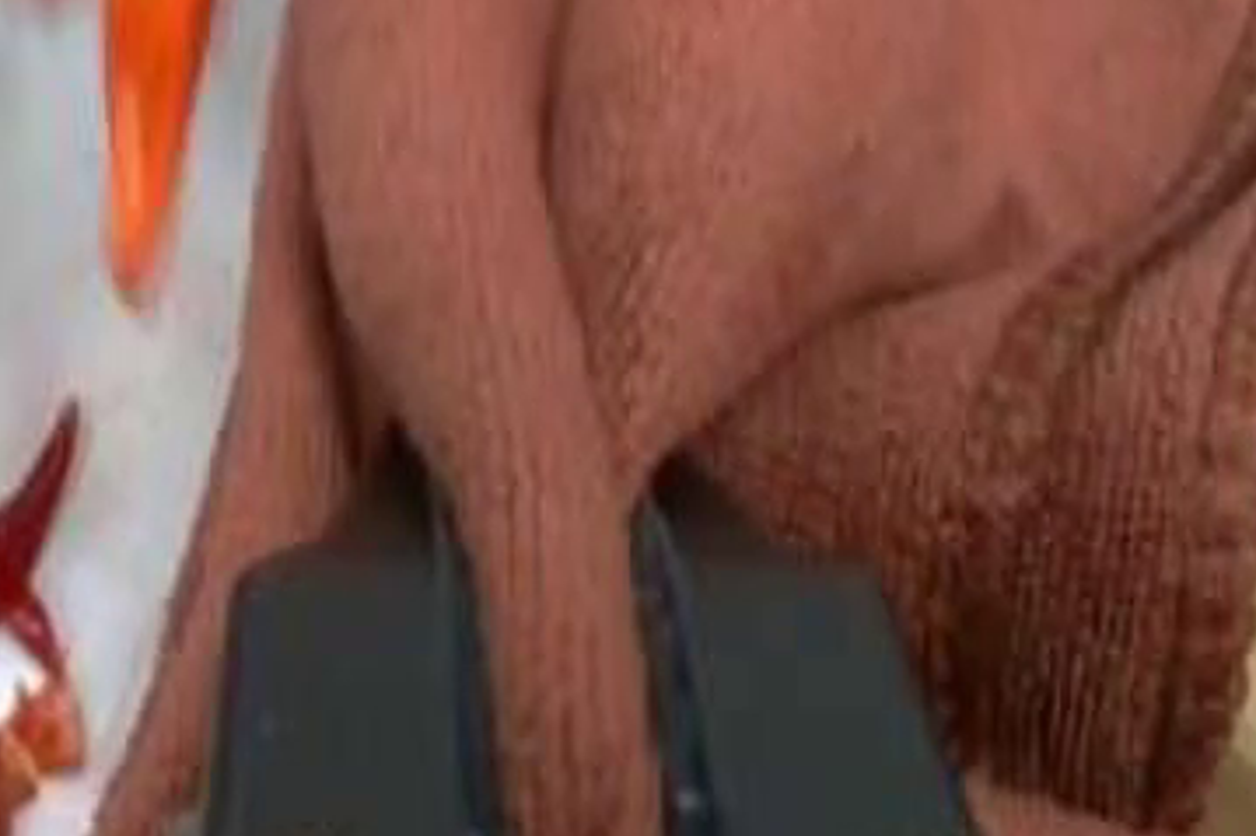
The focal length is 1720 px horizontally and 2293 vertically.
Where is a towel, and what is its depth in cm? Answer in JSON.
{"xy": [816, 85], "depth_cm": 12.9}
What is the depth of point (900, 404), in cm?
13.4
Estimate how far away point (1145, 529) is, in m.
0.13
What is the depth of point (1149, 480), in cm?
13.0
